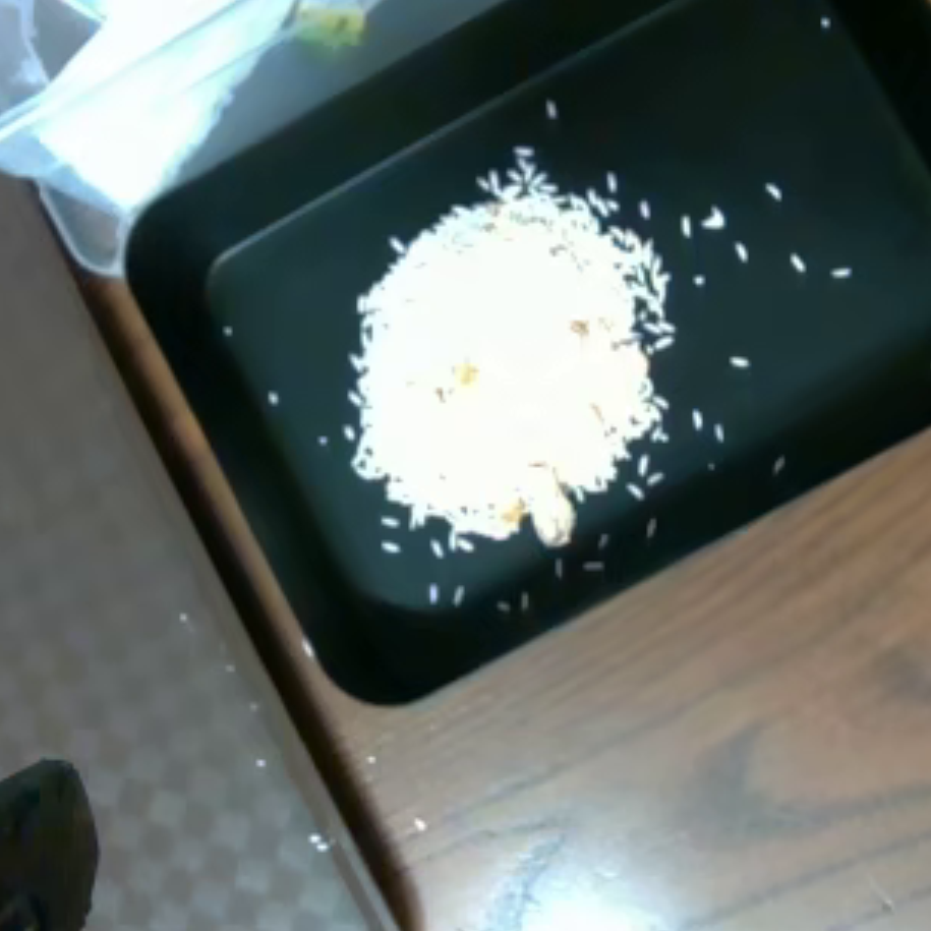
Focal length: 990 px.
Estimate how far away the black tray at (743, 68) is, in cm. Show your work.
True size ≈ 19.3 cm
Edge pixels: (466, 26), (735, 526)
Size in pixels = √((735 − 466)² + (526 − 26)²) = 568 px
Distance = focal length × true size / size in pixels = 990 × 19.3 / 568 = 33.6 cm
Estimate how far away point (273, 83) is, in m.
0.339
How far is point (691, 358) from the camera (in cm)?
34.7
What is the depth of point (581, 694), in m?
0.347
